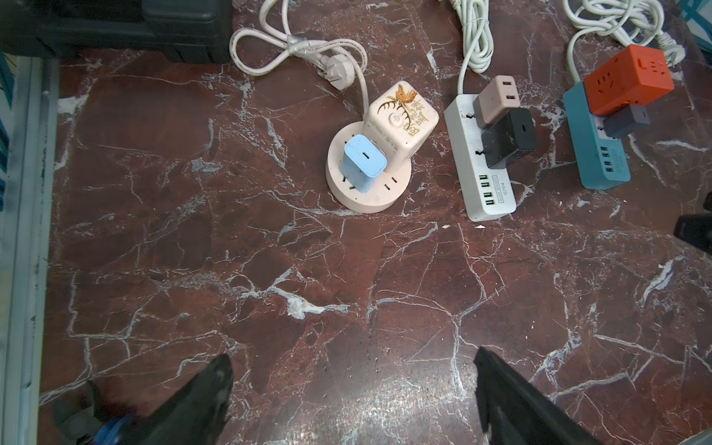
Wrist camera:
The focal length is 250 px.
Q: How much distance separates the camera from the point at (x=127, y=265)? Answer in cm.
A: Roughly 25 cm.
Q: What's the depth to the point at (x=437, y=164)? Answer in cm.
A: I'd estimate 34 cm.
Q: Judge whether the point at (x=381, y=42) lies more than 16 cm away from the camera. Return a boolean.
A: True
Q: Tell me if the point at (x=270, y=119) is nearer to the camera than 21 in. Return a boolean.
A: True
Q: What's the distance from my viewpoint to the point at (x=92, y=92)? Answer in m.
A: Roughly 0.28 m.
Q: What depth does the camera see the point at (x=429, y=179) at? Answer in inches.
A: 13 in from the camera.
